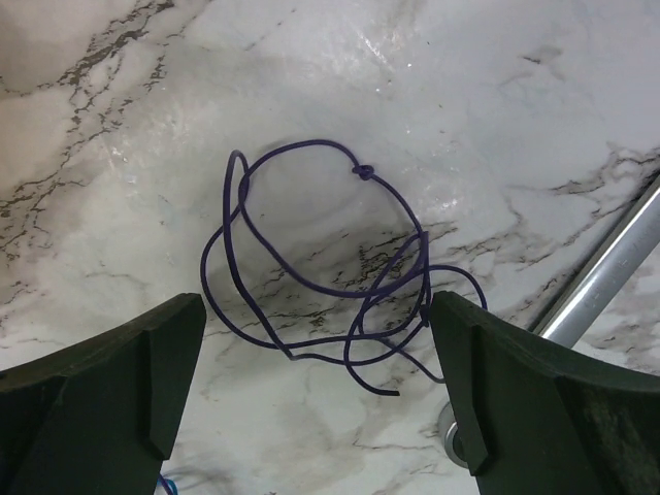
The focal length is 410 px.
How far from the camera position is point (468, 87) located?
5.64 inches

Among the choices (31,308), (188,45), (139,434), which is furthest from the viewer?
(31,308)

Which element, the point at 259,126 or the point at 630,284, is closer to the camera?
the point at 259,126

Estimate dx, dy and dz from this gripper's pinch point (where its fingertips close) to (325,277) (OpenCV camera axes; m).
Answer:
(0.003, -0.008, 0.013)

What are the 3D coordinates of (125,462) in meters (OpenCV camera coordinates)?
(-0.048, 0.049, 0.093)

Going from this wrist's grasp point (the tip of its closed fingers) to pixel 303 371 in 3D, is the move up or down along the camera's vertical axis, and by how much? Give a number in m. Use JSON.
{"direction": "down", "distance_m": 0.033}

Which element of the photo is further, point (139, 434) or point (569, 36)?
point (569, 36)

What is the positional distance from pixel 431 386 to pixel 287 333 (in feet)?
0.228

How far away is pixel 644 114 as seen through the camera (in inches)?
5.92

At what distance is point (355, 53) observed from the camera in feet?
0.451

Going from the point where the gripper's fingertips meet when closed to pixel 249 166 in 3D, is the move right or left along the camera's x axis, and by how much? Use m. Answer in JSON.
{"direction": "left", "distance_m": 0.024}

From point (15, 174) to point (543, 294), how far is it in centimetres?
20.9

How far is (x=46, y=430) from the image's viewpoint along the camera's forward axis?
6.8 cm

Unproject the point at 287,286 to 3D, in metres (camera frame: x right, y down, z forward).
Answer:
(-0.018, 0.015, 0.162)

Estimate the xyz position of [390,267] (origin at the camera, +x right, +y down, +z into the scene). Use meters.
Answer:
(0.023, 0.007, 0.162)

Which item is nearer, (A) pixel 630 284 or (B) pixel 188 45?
(B) pixel 188 45

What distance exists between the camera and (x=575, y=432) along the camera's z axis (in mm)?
62

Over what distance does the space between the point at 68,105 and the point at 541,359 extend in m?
0.160

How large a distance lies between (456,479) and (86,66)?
0.235 metres

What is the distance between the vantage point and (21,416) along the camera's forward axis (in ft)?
0.205

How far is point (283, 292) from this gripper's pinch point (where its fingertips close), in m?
0.019

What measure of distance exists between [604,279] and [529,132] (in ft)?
0.226

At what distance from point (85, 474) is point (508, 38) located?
0.172 m

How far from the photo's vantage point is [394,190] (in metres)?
0.153

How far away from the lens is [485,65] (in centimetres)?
14.2

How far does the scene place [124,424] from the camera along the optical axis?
9.2 cm

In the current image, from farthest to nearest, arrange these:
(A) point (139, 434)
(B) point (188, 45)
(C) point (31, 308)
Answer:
1. (C) point (31, 308)
2. (B) point (188, 45)
3. (A) point (139, 434)
